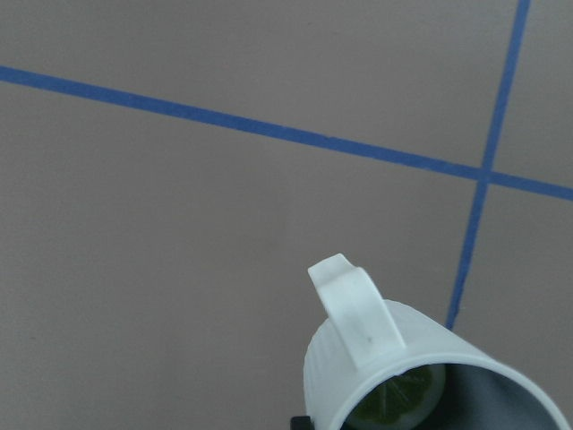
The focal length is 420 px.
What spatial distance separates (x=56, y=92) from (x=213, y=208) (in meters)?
0.135

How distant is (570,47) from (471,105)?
98 mm

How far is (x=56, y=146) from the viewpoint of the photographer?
293mm

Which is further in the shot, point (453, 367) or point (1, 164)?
point (1, 164)

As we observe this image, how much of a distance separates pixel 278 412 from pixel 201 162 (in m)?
0.204

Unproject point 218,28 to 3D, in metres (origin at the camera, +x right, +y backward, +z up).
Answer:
(-0.050, -0.300, 0.136)

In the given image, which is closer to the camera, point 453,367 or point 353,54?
point 453,367

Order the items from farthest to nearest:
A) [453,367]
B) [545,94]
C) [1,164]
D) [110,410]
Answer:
[545,94], [110,410], [1,164], [453,367]

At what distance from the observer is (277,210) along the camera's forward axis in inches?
12.44

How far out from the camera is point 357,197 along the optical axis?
1.059ft

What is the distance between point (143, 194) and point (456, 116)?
0.810 ft

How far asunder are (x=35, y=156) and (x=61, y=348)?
0.458ft

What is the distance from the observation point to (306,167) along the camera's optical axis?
0.316 m

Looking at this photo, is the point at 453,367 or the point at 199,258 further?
the point at 199,258

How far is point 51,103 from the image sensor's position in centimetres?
29.0

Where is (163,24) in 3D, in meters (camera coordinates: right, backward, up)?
(-0.088, -0.295, 0.137)

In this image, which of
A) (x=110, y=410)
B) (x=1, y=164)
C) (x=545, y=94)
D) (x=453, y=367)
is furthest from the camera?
(x=545, y=94)

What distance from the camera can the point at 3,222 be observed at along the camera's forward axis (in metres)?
0.293

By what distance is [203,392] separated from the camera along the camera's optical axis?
320 mm

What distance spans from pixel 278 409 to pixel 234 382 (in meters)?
0.043

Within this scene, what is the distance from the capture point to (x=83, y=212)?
0.299 metres

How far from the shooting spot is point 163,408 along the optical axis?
31.7 cm

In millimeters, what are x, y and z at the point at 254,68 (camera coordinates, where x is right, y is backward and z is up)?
(-24, -305, 109)
